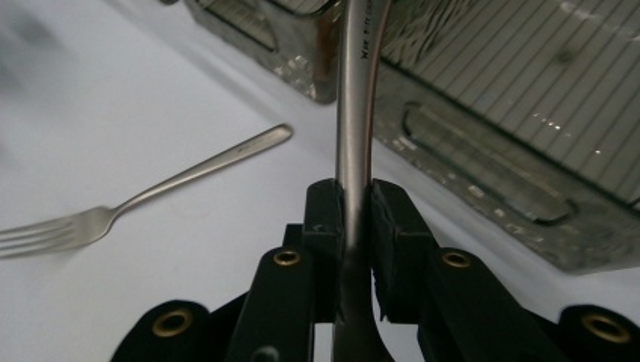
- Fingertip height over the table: 86 millimeters
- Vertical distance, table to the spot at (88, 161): 0 millimeters
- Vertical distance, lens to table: 193 millimeters
